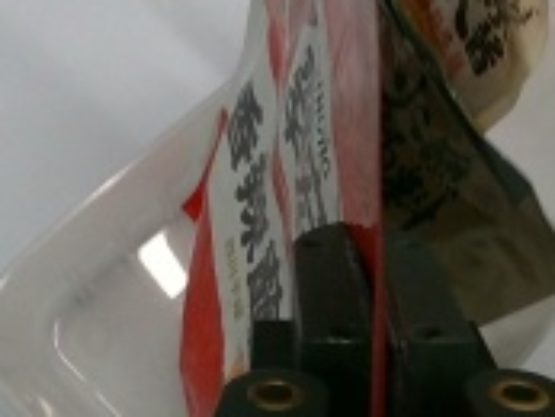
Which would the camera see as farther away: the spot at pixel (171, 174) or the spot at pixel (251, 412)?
spot at pixel (171, 174)
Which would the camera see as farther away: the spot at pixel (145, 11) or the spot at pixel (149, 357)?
spot at pixel (145, 11)
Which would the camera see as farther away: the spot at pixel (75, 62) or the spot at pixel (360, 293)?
spot at pixel (75, 62)
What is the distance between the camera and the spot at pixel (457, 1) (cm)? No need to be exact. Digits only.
24
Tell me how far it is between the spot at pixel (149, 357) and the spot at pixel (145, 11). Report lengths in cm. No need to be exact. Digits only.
17
